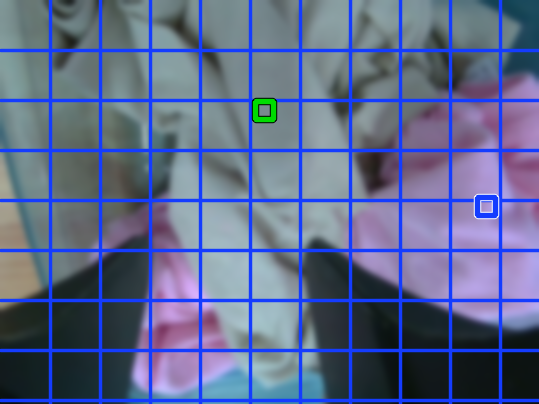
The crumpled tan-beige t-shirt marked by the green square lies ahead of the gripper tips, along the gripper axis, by 5.4cm.
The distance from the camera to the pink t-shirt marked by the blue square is 17.9cm.
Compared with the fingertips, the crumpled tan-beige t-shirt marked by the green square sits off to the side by 1.6cm right.
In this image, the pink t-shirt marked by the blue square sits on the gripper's right.
